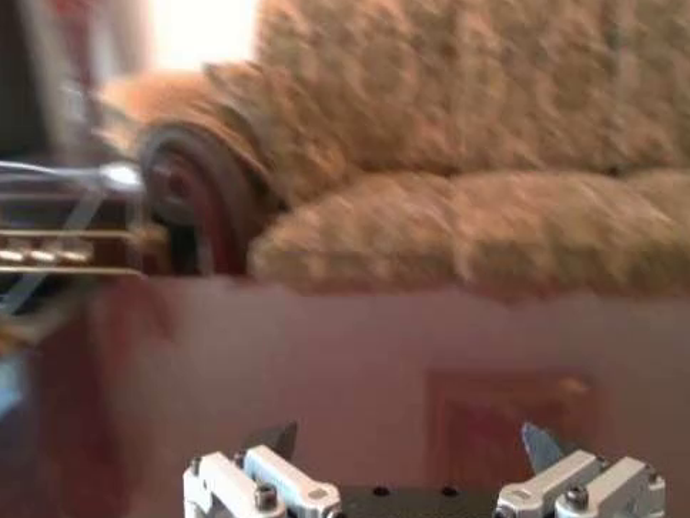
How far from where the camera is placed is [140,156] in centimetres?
125.8

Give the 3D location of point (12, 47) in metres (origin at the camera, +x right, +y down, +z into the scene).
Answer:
(-1.399, -0.666, 2.091)

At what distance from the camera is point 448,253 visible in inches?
44.00

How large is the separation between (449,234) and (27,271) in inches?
50.54

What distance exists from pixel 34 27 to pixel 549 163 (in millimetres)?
2226

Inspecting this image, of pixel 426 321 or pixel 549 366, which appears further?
pixel 426 321

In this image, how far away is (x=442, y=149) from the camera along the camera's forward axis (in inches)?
64.06

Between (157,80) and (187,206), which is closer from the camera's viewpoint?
(187,206)

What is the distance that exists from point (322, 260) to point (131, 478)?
760 millimetres

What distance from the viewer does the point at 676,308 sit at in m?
0.617

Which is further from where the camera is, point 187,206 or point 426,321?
point 187,206

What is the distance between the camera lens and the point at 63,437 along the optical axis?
496 millimetres

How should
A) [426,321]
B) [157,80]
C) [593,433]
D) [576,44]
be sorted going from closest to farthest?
[593,433] → [426,321] → [576,44] → [157,80]

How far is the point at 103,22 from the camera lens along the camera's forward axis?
211.7 cm

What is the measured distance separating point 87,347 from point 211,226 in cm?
62.5

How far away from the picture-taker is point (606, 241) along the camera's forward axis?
1.021m

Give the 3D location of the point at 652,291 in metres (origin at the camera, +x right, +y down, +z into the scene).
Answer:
(0.463, 0.036, 0.660)

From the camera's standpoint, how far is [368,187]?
146.8 cm

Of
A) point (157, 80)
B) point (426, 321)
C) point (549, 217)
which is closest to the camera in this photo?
point (426, 321)

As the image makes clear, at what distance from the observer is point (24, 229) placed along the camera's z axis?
1.474 m

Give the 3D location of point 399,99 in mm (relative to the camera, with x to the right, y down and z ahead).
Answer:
(197, -421, 1637)

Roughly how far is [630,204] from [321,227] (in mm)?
810

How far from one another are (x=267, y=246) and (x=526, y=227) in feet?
2.135
